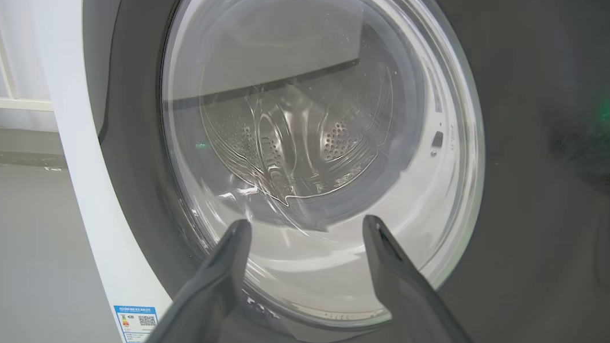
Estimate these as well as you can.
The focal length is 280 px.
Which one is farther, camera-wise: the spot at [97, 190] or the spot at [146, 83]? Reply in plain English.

The spot at [97, 190] is more distant.

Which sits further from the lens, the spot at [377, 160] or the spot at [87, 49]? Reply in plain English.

The farther one is the spot at [377, 160].

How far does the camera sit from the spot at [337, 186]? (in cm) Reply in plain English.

Estimated at 43.6 cm.

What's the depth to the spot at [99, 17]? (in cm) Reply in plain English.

I'd say 26.9 cm.

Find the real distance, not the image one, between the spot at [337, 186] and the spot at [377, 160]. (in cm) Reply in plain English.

Roughly 7.2 cm.

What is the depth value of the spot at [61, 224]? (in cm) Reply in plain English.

Depth: 82.5 cm.

